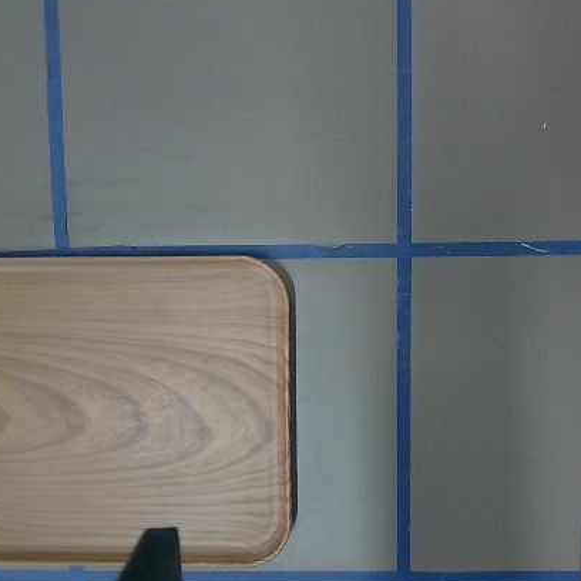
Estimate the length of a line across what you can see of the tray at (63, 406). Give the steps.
Physical span ≈ 22.5 cm
Edge pixels: (79, 258), (79, 561)
Span in the image = 561 − 258 = 303 px
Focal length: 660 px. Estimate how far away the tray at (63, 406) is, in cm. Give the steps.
Depth = focal length × physical span / span in the image = 660 × 22.5 / 303 = 49.0 cm
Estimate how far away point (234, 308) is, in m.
0.472
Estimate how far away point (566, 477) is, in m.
0.478
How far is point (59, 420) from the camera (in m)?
0.483
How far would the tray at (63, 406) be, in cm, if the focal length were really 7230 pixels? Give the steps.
Depth = focal length × physical span / span in the image = 7230 × 22.5 / 303 = 536.9 cm
